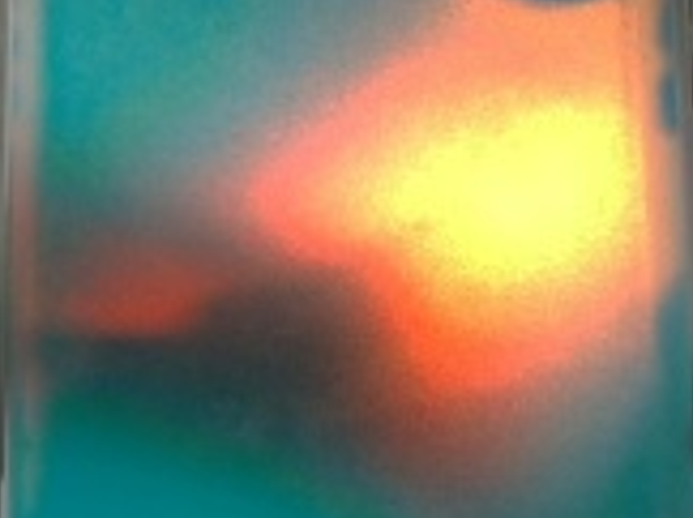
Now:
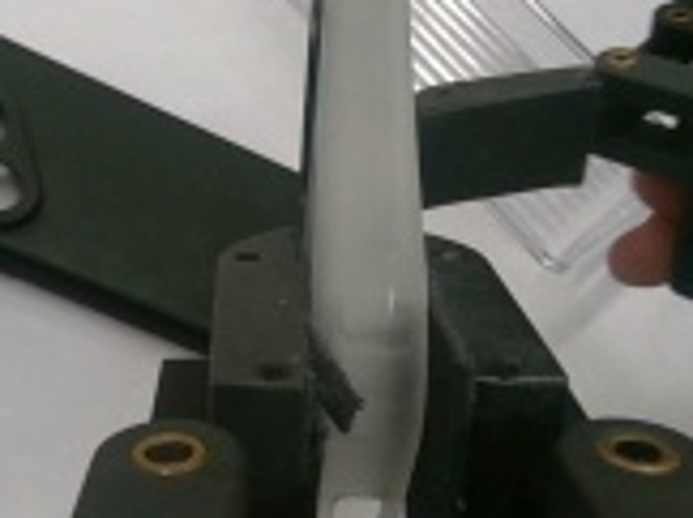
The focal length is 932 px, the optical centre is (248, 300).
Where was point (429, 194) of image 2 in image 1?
moved
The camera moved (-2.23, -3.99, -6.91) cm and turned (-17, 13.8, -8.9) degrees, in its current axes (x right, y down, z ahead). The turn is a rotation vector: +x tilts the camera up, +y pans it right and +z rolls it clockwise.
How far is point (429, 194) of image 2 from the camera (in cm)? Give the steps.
Same point in image 1: it moved, so can't triangulate
Depth by eye ≈ 19.4 cm
